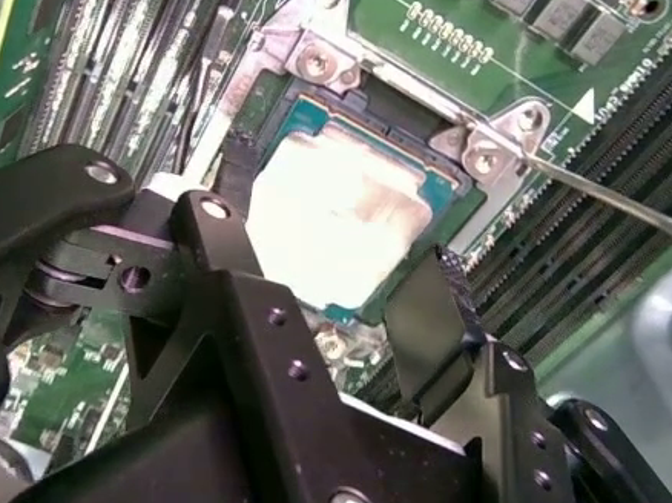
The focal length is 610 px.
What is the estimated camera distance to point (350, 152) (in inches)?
5.71

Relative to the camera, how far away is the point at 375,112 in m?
0.146

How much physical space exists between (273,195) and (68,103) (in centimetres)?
5.4

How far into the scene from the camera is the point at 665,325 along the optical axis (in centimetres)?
17.3

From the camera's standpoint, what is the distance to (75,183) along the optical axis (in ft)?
0.310

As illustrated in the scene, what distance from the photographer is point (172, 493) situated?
61mm

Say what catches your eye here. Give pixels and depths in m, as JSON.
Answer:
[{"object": "cpu", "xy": [327, 203], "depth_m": 0.151}, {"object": "thin lever", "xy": [657, 218], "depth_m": 0.110}]

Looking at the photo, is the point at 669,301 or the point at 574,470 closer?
the point at 574,470

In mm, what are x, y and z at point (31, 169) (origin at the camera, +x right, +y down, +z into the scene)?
(-47, -13, 91)

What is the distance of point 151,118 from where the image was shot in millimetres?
144

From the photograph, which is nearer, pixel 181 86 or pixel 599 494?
pixel 599 494

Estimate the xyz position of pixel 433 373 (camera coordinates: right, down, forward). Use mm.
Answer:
(20, 25, 125)

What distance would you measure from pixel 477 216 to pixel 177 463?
116 millimetres

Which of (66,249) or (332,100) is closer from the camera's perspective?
(66,249)

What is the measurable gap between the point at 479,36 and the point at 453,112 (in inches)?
0.68

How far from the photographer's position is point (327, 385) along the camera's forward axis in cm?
7.8

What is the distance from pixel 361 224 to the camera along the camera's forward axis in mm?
155
